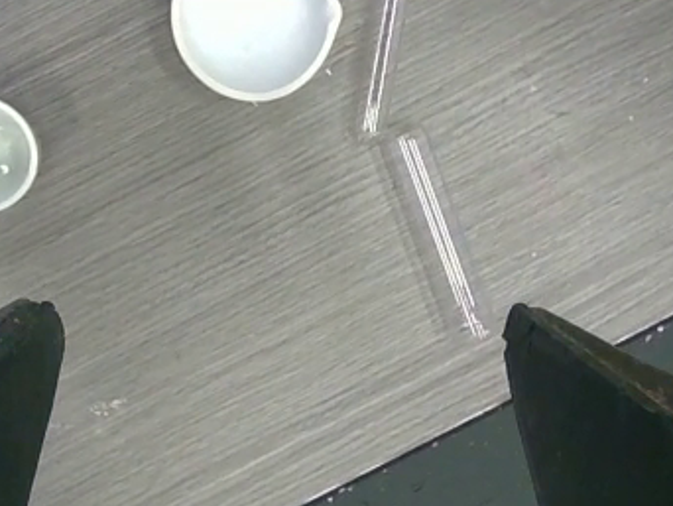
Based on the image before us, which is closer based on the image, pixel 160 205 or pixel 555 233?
pixel 160 205

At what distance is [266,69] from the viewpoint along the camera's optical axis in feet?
1.027

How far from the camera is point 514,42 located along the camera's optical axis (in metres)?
0.341

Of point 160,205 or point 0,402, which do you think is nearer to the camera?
point 0,402

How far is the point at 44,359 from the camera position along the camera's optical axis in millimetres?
139

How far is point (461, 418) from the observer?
1.199 ft

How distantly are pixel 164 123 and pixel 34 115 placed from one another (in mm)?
54

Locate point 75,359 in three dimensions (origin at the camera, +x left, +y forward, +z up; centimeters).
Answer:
(11.4, 33.5, -4.6)

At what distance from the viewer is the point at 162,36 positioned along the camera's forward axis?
1.045ft

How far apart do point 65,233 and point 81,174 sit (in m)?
0.026

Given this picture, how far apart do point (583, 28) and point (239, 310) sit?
197mm

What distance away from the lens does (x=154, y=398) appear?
0.343 meters

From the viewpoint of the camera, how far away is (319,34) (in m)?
0.309

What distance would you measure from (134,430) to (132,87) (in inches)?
5.93

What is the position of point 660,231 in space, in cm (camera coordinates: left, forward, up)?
(-15.0, 36.5, 1.0)

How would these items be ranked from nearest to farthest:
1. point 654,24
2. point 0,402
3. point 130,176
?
point 0,402
point 130,176
point 654,24

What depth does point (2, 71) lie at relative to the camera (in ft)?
1.021

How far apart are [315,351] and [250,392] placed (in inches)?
1.36

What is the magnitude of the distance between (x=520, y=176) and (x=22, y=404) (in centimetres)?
26.7

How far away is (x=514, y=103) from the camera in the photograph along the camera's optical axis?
345 millimetres

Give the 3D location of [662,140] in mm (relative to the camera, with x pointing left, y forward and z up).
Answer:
(-149, 358, 52)

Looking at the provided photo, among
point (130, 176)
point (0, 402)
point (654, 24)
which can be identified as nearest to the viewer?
point (0, 402)
